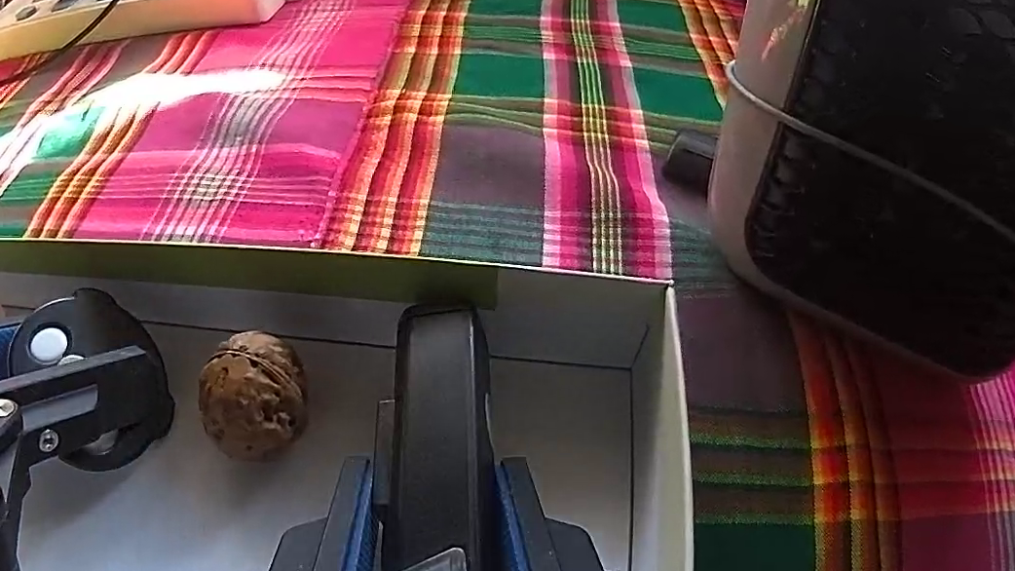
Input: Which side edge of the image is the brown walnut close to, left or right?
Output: Left
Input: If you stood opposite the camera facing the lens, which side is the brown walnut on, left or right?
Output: Right
